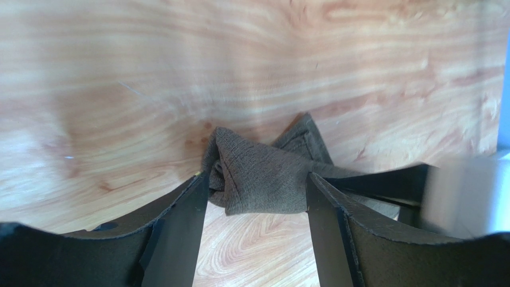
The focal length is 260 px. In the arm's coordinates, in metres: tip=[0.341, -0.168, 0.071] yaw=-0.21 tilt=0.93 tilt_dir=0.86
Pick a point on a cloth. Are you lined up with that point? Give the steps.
Cloth: pixel (259, 172)
Going straight down, the gripper lands at: (222, 166)
Gap right in the image ≈ 0.029 m
Gap up in the image ≈ -0.006 m
Image right, in the arm's axes = (cos(yaw), sin(yaw)) = (cos(-0.21), sin(-0.21)) = (0.978, -0.208)
Image up, in the arm's axes = (-sin(yaw), cos(yaw)) = (0.208, 0.978)
Move = gap right × image right + gap up × image up = 0.029 × (0.978, -0.208) + (-0.006) × (0.208, 0.978) = (0.027, -0.012) m
New position = tip + move = (0.341, -0.168) + (0.027, -0.012) = (0.368, -0.180) m
Length of the move = √(0.027² + (-0.012)²) = 0.030 m
Lined up (within 0.02 m)? 0.030 ≥ 0.02, so no
